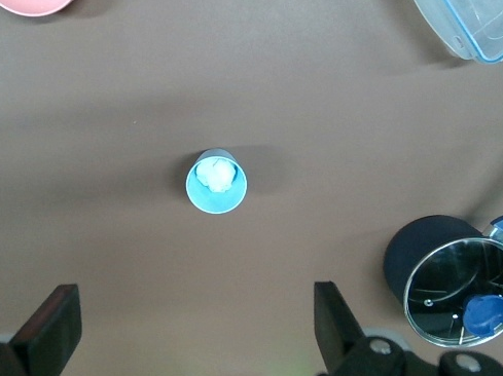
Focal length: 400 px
### What's the along-axis gap between the gripper tips and the blue cup located at (x=212, y=202)?
37.5 centimetres

